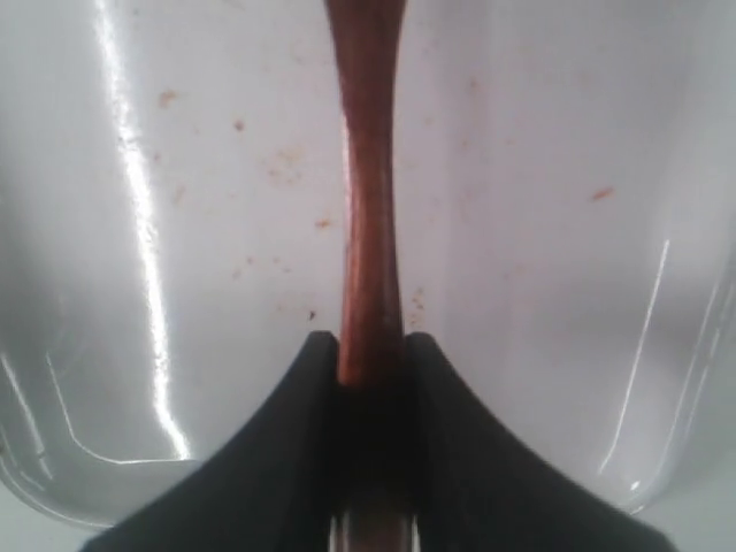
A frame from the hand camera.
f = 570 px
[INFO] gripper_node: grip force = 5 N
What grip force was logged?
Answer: 5 N
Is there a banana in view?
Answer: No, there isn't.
Let me know whether the tray floor near x=541, y=231 is farther from the camera than 10 cm.
Answer: Yes
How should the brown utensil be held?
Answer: Grip it firmly around its narrow handle so it doesn't twist or slip.
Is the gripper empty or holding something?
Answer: Holding something
How far is pixel x=261, y=145 to pixel x=18, y=82, in centimeters? Roughly is fine.
Answer: 6 cm
